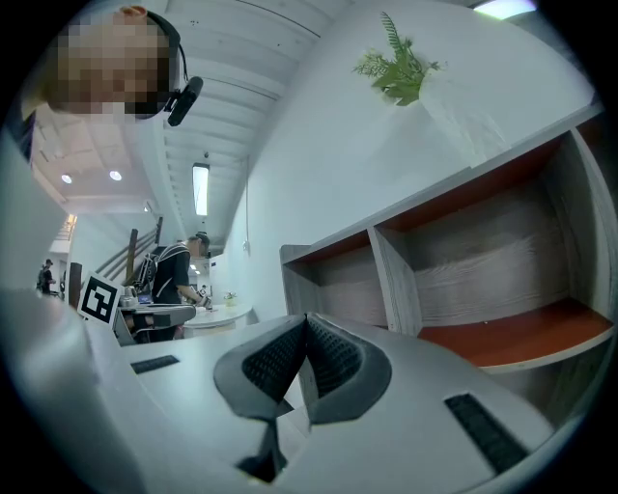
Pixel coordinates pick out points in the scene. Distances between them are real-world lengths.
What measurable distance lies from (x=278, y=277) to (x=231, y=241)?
6.425ft

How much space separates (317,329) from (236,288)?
7.286 ft

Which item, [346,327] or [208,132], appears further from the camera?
[208,132]

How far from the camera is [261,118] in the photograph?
1224mm

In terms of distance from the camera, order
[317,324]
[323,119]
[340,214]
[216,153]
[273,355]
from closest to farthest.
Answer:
1. [273,355]
2. [317,324]
3. [340,214]
4. [323,119]
5. [216,153]

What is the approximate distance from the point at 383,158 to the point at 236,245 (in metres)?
2.018

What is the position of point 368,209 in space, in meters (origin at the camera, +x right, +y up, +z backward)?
(0.153, 0.091, -0.358)

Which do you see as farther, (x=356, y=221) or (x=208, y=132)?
(x=208, y=132)

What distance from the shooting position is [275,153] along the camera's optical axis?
34.97 inches

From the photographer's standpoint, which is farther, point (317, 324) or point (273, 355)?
point (317, 324)

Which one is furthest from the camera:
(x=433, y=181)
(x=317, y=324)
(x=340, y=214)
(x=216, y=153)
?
(x=216, y=153)

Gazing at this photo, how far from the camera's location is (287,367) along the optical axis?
0.255 ft

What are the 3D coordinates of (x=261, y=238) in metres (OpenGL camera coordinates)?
(-0.352, 0.045, -1.034)

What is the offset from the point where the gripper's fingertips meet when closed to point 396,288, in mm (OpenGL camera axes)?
(137, -12, -89)

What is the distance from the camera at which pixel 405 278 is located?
225 mm

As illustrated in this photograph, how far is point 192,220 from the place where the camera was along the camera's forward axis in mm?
2738

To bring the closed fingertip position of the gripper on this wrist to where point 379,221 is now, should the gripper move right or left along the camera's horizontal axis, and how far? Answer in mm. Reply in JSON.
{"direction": "right", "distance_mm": 107}

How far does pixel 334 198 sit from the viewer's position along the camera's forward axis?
1.494ft

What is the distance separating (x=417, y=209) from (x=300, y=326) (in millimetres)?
197

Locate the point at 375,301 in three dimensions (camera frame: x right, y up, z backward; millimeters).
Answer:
(162, -140, -329)

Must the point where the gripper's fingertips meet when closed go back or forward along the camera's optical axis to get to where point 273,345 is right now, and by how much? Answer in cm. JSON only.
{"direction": "back", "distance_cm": 3.6}

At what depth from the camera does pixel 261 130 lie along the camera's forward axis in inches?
50.61

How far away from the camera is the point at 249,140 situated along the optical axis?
4.777ft

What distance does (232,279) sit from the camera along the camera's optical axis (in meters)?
2.246

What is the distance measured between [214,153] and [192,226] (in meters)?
2.289

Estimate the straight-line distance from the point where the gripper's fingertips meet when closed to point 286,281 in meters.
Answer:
0.335

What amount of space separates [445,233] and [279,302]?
788mm
